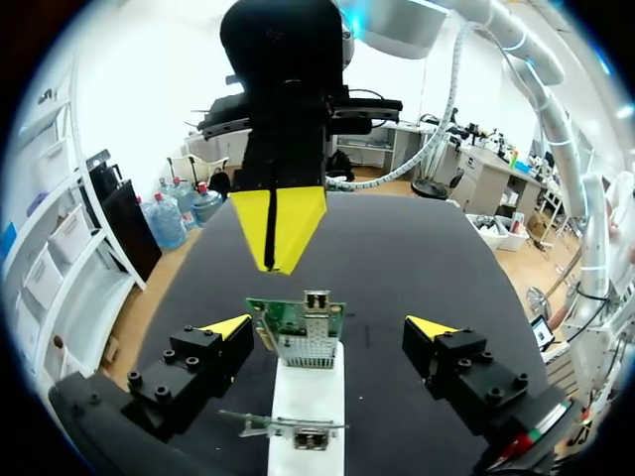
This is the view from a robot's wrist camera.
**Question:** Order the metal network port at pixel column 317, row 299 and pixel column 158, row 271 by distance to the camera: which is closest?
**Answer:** the metal network port at pixel column 317, row 299

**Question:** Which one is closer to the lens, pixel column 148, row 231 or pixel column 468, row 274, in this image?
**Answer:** pixel column 468, row 274

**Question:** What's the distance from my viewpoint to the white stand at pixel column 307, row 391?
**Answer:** roughly 192 millimeters

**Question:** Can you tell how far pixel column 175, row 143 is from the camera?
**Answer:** roughly 1768 millimeters

